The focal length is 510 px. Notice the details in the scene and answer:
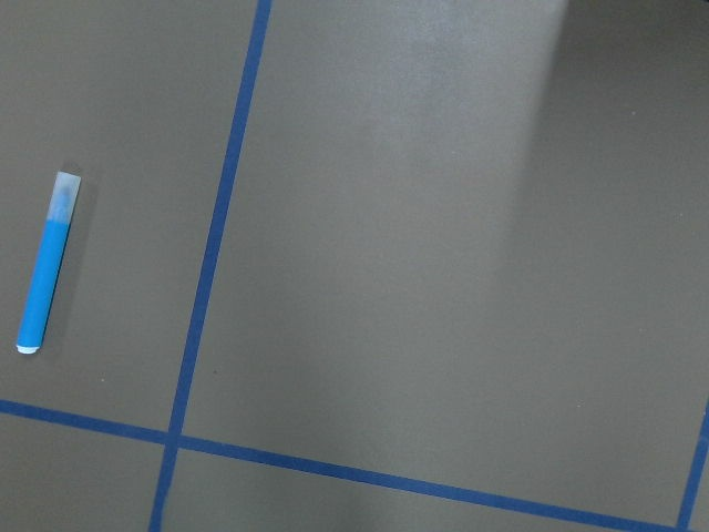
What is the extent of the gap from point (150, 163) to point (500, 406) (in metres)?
0.317

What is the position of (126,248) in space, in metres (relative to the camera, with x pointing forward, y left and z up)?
(0.375, 0.167, 0.011)

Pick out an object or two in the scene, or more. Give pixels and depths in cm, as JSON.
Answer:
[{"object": "blue pen", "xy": [48, 267], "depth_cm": 36.4}]

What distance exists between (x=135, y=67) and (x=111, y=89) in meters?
0.024

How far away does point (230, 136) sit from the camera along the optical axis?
14.71 inches

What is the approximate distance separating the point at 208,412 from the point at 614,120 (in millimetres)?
374

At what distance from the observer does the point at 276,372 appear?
38.3 centimetres

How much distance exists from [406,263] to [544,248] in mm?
105

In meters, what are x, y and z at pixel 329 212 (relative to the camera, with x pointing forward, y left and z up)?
(0.378, 0.019, 0.038)

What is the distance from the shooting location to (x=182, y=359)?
1.249ft

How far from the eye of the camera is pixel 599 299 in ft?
1.269

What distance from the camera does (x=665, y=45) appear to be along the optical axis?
1.244ft

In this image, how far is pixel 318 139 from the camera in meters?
0.375

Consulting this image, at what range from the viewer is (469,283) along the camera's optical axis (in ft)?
1.258

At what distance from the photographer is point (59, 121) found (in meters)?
0.369
